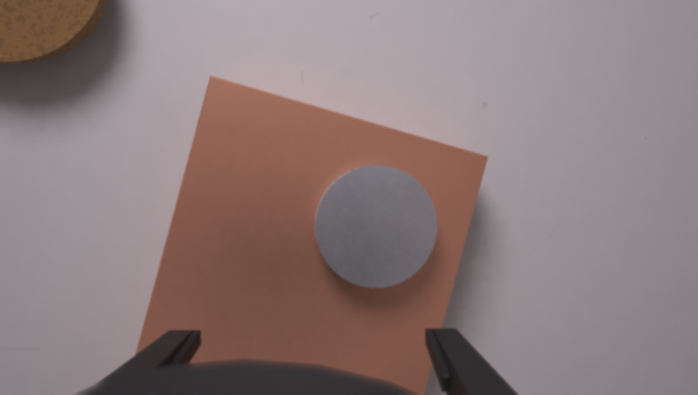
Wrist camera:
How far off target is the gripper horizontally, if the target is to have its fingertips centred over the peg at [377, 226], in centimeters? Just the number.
3.8
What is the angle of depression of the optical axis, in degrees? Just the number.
83
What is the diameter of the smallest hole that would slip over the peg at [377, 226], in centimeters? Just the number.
4.5
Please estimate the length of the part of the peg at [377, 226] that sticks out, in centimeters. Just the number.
0.9
